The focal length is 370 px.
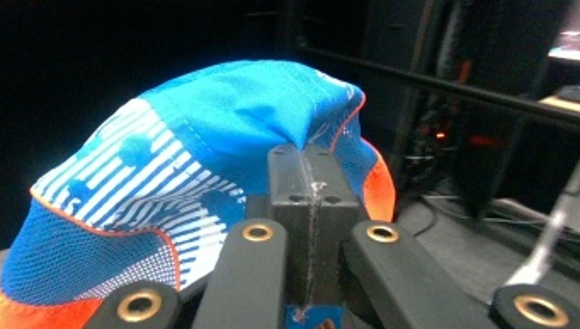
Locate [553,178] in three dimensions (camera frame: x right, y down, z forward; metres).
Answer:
(1.174, 0.060, 1.740)

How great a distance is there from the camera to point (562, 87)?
1326 mm

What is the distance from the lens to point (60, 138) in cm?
109.5

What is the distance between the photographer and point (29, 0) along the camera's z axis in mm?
883

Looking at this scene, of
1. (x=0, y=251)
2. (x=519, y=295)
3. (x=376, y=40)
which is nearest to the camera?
(x=519, y=295)

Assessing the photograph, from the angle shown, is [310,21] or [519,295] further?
[310,21]

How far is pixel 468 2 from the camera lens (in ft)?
5.923

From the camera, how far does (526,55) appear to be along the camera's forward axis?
1442 mm

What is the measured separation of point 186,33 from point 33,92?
0.495 m

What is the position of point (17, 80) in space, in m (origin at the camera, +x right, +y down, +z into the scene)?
(-0.747, -0.229, 0.949)

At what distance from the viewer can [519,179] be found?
186.5cm

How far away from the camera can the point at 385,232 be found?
77 millimetres

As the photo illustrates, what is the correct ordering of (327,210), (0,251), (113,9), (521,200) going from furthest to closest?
(521,200) → (0,251) → (113,9) → (327,210)

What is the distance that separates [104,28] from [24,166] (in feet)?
1.600

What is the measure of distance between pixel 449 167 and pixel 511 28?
29.34 inches

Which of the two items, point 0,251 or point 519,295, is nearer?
point 519,295

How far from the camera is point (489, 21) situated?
177.8 centimetres

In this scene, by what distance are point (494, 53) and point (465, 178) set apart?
0.583m

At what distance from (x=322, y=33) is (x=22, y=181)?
3.922 feet

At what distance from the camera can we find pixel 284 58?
142.3cm

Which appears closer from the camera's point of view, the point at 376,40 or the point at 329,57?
the point at 329,57

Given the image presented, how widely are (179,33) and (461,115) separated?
144.9 centimetres

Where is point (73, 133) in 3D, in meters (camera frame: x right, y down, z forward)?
(-0.682, -0.097, 1.112)
